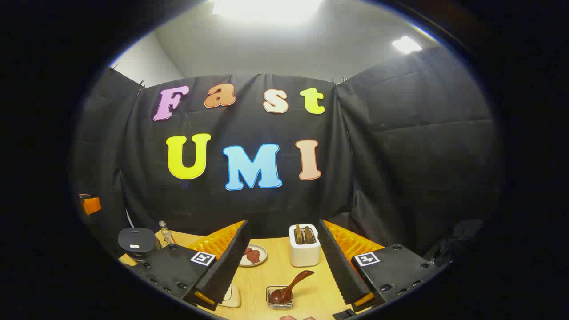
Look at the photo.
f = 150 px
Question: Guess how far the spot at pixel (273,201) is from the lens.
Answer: About 910 millimetres from the camera.

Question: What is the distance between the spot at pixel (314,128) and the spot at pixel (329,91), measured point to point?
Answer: Looks like 515 millimetres.

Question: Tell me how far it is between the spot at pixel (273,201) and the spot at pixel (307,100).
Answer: Somewhere around 919 millimetres.

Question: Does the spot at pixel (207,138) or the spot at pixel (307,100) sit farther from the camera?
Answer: The spot at pixel (307,100) is further.

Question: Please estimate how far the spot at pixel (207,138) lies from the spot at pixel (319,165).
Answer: Approximately 805 millimetres.

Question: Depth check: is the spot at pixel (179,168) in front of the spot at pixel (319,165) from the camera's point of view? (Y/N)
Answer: Y

